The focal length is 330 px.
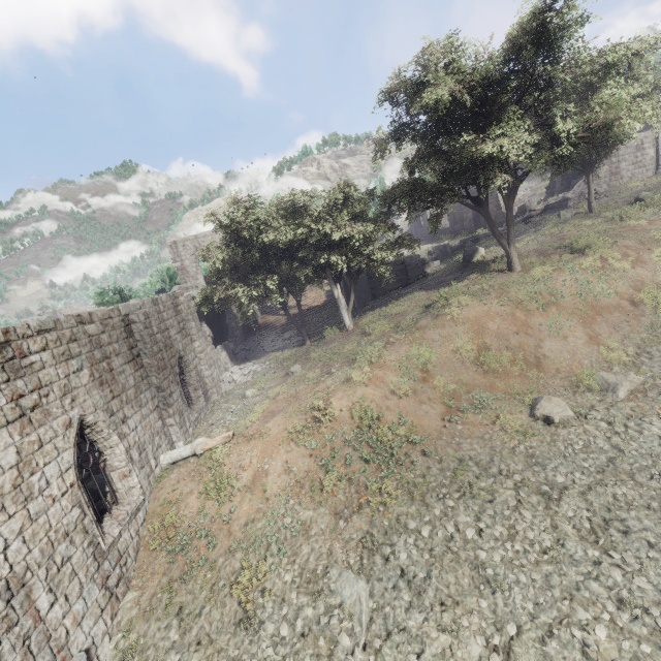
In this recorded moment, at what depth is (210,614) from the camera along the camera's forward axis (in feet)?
25.9

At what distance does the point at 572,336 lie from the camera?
1395 cm

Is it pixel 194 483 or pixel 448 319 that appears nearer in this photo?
pixel 194 483

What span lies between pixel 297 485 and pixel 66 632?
569 cm

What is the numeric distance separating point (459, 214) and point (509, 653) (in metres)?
47.7

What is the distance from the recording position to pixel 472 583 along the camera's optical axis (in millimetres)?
7324

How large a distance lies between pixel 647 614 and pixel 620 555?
111cm

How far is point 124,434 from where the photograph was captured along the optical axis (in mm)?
10398

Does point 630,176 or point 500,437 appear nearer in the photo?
point 500,437

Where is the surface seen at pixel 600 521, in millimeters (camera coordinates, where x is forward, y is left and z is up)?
(8023, -6557, -4626)

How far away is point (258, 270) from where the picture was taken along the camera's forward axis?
2092cm

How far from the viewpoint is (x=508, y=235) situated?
58.4ft

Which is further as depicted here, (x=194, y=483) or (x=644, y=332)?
(x=644, y=332)

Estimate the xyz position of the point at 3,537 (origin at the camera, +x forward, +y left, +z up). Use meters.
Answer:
(6.23, 6.17, -3.91)

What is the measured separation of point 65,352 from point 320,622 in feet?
30.3

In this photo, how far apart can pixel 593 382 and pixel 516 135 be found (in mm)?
10217

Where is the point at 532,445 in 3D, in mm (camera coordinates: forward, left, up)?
(10336, -6315, -3601)

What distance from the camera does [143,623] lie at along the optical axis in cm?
811

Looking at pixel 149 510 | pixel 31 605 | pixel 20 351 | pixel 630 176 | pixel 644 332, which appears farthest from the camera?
pixel 630 176

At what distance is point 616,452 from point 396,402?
648 cm

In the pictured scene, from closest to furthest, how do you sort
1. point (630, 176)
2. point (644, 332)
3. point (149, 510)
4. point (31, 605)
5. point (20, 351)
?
1. point (31, 605)
2. point (20, 351)
3. point (149, 510)
4. point (644, 332)
5. point (630, 176)

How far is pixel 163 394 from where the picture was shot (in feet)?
43.0

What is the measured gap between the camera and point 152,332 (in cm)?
1340
